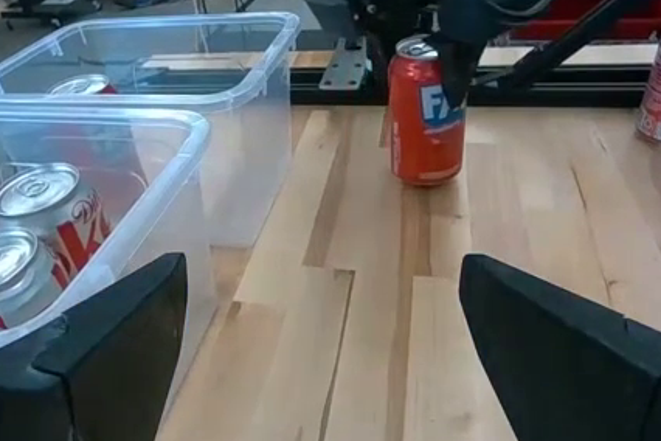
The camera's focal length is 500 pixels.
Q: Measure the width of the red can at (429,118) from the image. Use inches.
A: 2.3 inches
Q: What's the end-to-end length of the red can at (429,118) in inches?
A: 5.0 inches
